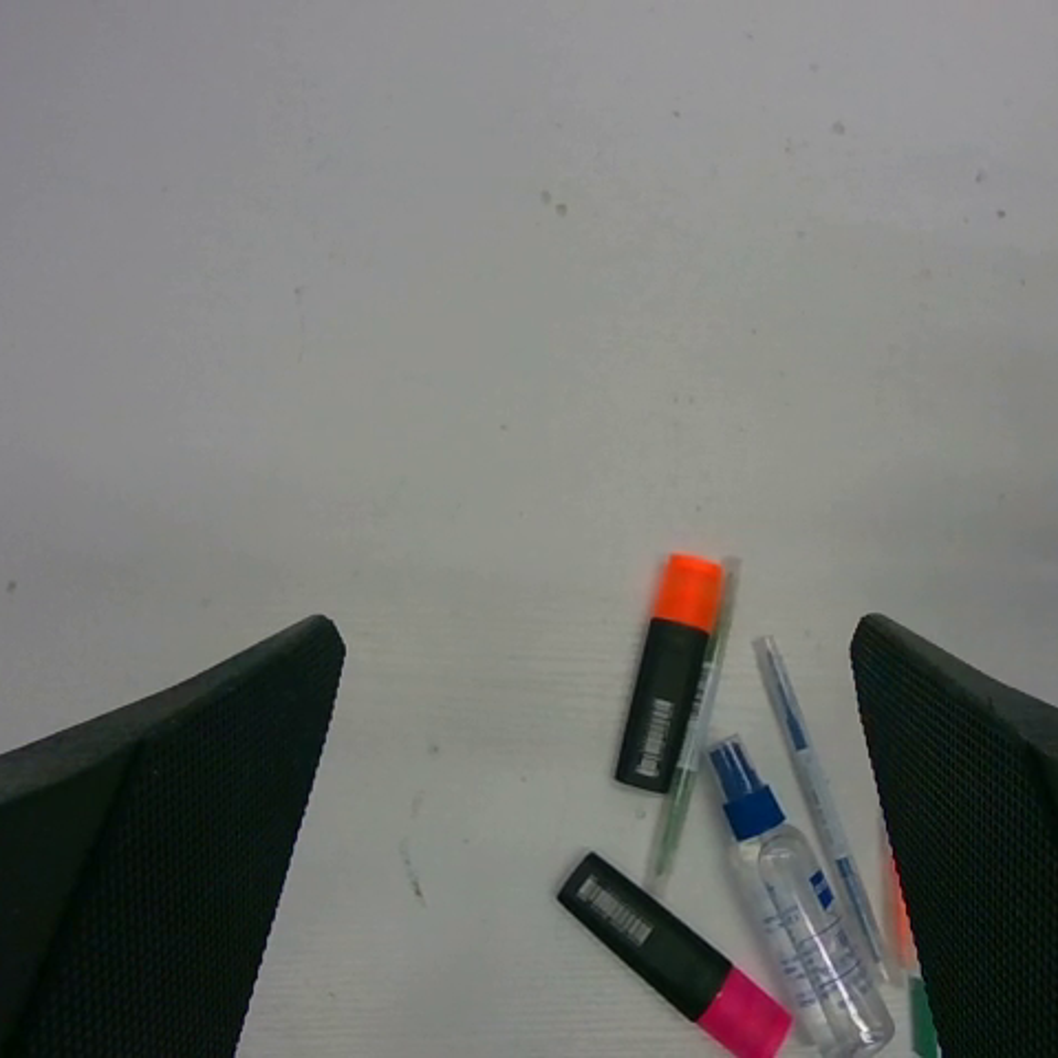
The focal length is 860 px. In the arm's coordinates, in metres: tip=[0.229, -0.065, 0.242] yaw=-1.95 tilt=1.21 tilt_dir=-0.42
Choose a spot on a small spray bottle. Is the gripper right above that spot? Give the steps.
Small spray bottle: pixel (832, 992)
Where the gripper would land: (538, 786)
Gap right in the picture ≈ 0.115 m
Gap up in the picture ≈ -0.078 m
Picture right, in the arm's axes = (cos(yaw), sin(yaw)) = (cos(-1.95), sin(-1.95)) = (-0.370, -0.929)
Picture up, in the arm's axes = (-sin(yaw), cos(yaw)) = (0.929, -0.370)
Move = gap right × picture right + gap up × picture up = 0.115 × (-0.370, -0.929) + (-0.078) × (0.929, -0.370) = (-0.115, -0.078) m
Goal = tip + move = (0.229, -0.065) + (-0.115, -0.078) = (0.114, -0.143) m
Length of the move = √((-0.115)² + (-0.078)²) = 0.139 m
Lined up (within 0.02 m)? 0.139 ≥ 0.02, so no
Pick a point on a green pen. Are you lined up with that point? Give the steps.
Green pen: pixel (686, 776)
Where the gripper would land: (538, 786)
Gap right in the picture ≈ 0.063 m
Gap up in the picture ≈ 0.005 m
Picture right, in the arm's axes = (cos(yaw), sin(yaw)) = (cos(-1.95), sin(-1.95)) = (-0.370, -0.929)
Picture up, in the arm's axes = (-sin(yaw), cos(yaw)) = (0.929, -0.370)
Move = gap right × picture right + gap up × picture up = 0.063 × (-0.370, -0.929) + 0.005 × (0.929, -0.370) = (-0.019, -0.060) m
Goal = tip + move = (0.229, -0.065) + (-0.019, -0.060) = (0.210, -0.125) m
Length of the move = √((-0.019)² + (-0.060)²) = 0.063 m
Lined up (within 0.02 m)? 0.063 ≥ 0.02, so no
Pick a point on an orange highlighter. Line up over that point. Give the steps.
Orange highlighter: pixel (691, 589)
Where the gripper would land: (538, 786)
Gap right in the picture ≈ 0.063 m
Gap up in the picture ≈ 0.083 m
Picture right, in the arm's axes = (cos(yaw), sin(yaw)) = (cos(-1.95), sin(-1.95)) = (-0.370, -0.929)
Picture up, in the arm's axes = (-sin(yaw), cos(yaw)) = (0.929, -0.370)
Move = gap right × picture right + gap up × picture up = 0.063 × (-0.370, -0.929) + 0.083 × (0.929, -0.370) = (0.054, -0.089) m
Goal = tip + move = (0.229, -0.065) + (0.054, -0.089) = (0.283, -0.154) m
Length of the move = √(0.054² + (-0.089)²) = 0.104 m
Lined up before the move (within 0.02 m)? 0.104 ≥ 0.02, so no
